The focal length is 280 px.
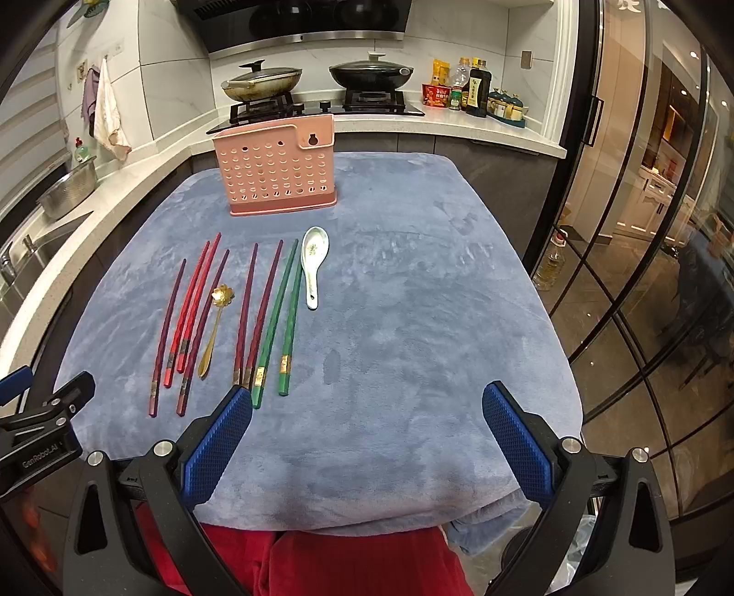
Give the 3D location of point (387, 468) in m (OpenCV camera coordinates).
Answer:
(0.014, 0.124, 0.195)

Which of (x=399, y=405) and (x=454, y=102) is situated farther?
(x=454, y=102)

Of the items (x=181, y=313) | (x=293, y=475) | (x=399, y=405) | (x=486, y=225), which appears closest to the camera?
(x=293, y=475)

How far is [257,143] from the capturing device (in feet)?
1.11

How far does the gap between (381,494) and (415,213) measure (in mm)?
386

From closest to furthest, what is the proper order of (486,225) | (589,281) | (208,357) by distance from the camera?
(208,357)
(486,225)
(589,281)

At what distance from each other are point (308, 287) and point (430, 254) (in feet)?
0.54

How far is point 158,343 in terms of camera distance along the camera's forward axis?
265 mm

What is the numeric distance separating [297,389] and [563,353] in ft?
0.93

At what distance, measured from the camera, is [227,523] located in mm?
159

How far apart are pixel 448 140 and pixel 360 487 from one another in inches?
36.49

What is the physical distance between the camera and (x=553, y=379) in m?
0.24

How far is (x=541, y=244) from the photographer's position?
3.670ft

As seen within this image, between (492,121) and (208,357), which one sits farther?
(492,121)

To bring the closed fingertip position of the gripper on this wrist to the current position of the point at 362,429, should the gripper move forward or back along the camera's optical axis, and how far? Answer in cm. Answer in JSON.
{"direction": "forward", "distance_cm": 8.7}

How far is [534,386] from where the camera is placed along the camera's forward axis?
0.24m

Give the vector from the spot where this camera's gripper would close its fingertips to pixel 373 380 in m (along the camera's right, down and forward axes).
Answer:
(0.003, 0.028, 0.118)

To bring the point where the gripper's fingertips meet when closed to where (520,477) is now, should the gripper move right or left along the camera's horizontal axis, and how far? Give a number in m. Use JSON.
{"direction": "right", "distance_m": 0.049}

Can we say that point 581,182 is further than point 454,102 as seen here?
Yes

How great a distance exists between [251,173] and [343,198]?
0.16 meters

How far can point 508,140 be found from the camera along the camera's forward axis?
0.75 metres

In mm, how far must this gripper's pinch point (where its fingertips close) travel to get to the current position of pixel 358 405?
113

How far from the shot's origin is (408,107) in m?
0.86

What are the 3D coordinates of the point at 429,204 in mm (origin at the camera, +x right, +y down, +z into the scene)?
(103, -176, 452)

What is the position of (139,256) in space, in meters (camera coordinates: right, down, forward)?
(-0.405, -0.091, 0.375)

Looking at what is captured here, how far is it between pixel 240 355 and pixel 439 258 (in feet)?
0.87

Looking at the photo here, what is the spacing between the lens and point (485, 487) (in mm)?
183
